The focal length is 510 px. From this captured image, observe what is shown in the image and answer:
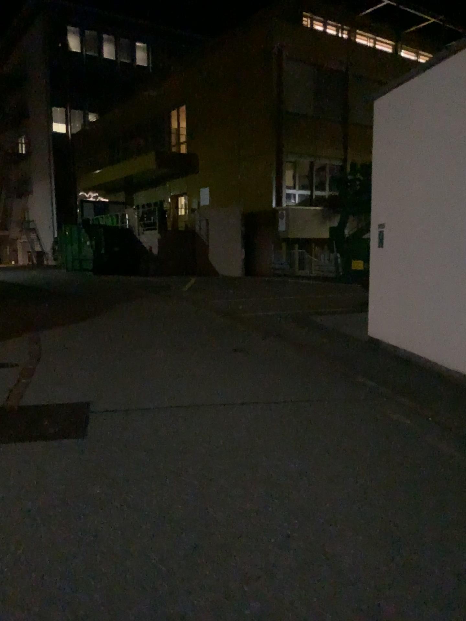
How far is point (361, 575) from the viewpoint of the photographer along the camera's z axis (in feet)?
7.44

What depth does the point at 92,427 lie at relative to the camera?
153 inches

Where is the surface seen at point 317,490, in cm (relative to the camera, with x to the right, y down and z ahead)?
(51, 110, 302)

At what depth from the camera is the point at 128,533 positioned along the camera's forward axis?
8.28 feet

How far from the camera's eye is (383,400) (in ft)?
15.3

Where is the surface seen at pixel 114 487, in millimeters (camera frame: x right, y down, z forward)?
(-684, 1068, 2975)

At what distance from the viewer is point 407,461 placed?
11.4 ft

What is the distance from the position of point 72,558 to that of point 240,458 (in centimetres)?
134

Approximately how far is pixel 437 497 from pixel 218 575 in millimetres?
1460

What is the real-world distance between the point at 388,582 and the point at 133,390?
2.98 meters

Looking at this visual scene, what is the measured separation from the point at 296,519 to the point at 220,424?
1382mm

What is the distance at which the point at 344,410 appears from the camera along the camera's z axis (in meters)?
4.39

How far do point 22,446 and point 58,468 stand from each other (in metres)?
0.49

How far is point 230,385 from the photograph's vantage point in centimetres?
491

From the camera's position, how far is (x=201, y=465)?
329cm

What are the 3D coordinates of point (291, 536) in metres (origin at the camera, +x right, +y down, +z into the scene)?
(0.29, 1.15, 2.54)

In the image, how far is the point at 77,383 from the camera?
4.94m
